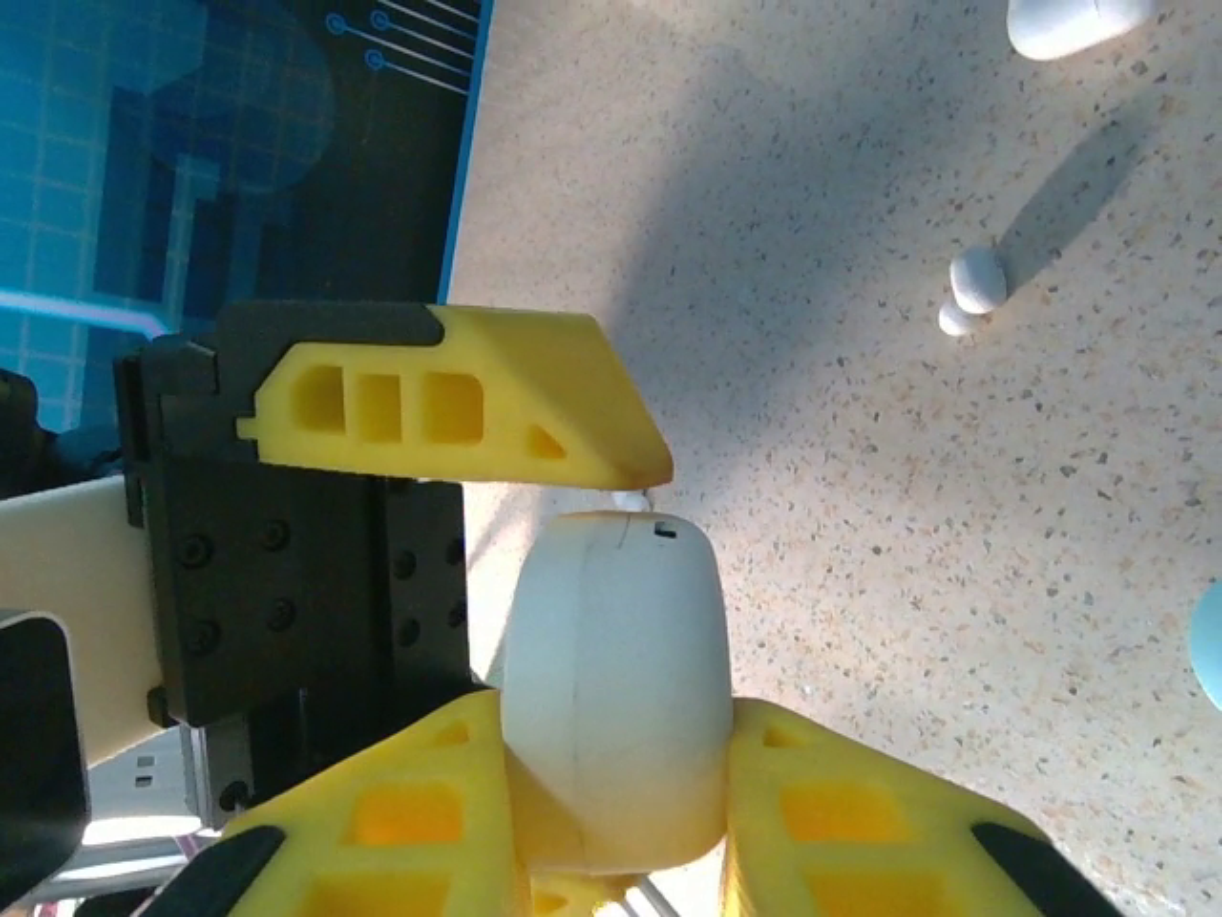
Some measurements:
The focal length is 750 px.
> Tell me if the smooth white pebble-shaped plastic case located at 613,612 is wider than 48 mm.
No.
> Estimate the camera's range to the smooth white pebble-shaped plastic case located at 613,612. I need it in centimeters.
About 8.2 cm.
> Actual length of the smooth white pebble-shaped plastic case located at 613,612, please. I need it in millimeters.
About 41 mm.
